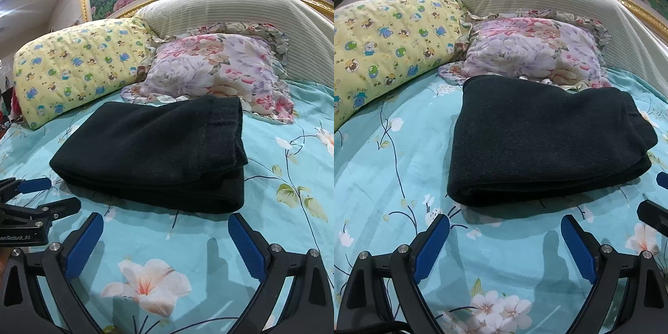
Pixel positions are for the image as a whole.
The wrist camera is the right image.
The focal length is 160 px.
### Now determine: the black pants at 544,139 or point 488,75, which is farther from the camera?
point 488,75

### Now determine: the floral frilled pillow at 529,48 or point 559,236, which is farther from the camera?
the floral frilled pillow at 529,48

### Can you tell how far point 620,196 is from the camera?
14.9 cm

